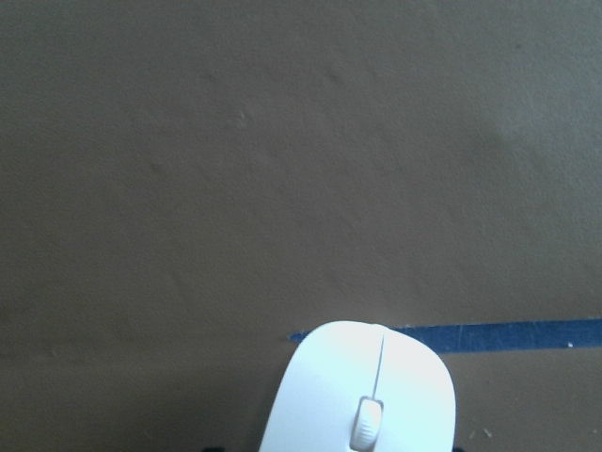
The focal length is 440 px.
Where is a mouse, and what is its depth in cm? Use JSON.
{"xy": [364, 388], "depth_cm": 12.7}
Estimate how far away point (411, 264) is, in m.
0.15
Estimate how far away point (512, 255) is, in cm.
15.1
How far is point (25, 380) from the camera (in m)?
0.15
